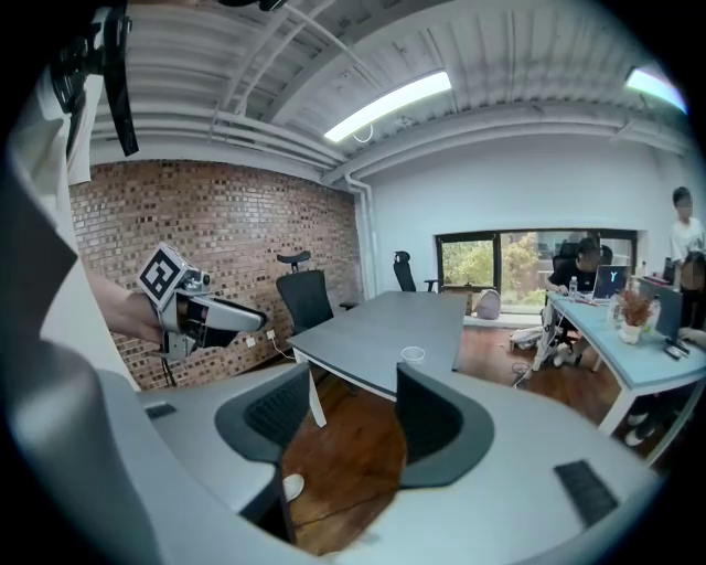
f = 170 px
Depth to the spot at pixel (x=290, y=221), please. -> 1.96 m
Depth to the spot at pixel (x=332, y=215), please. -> 2.53 m
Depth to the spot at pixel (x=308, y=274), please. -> 1.54 m
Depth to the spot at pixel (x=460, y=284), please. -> 2.34 m
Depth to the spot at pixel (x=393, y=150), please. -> 1.69 m
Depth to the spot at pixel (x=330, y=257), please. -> 2.51 m
